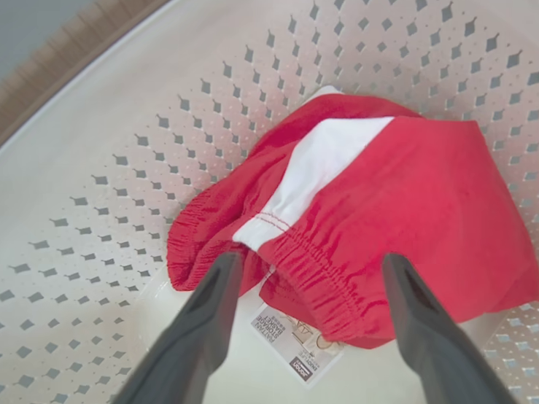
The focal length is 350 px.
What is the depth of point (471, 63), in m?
0.174
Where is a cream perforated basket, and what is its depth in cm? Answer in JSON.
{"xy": [71, 142], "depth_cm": 13.3}
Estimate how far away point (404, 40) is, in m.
0.183
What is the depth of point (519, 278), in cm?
18.7
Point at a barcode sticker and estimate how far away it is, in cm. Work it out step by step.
Pixel: (298, 343)
Edges: (249, 324), (329, 368)
Span in pixels = √((329 − 249)² + (368 − 324)²) = 91 px
Actual span ≈ 6.1 cm
Depth = focal length × actual span ÷ span in pixels = 350 × 6.1 ÷ 91 = 23.5 cm
